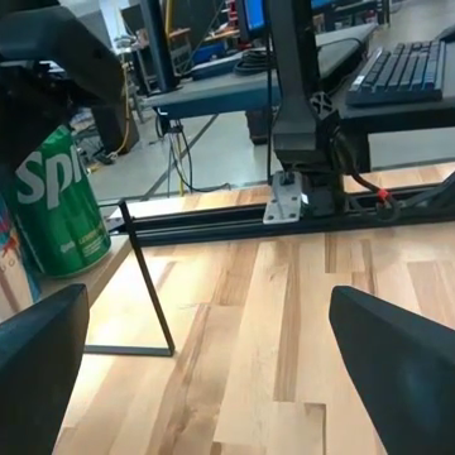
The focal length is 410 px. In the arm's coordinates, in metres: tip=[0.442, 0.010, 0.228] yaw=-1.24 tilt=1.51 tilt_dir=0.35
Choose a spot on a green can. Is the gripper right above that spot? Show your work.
Green can: pixel (62, 201)
Going straight down, the gripper lands: below the picture
Gap right in the picture: about -0.099 m
Gap up in the picture: about 0.189 m
Picture right, in the arm's axes = (cos(yaw), sin(yaw)) = (cos(-1.24), sin(-1.24)) = (0.325, -0.946)
Picture up, in the arm's axes = (-sin(yaw), cos(yaw)) = (0.946, 0.325)
Move = gap right * picture right + gap up * picture up = -0.099 * (0.325, -0.946) + 0.189 * (0.946, 0.325) = (0.147, 0.155) m
New position = tip + move = (0.442, 0.010) + (0.147, 0.155) = (0.589, 0.165) m
Distance to move = sqrt(0.147^2 + 0.155^2) = 0.214 m
Lined up (within 0.02 m)? 0.214 >= 0.02, so no
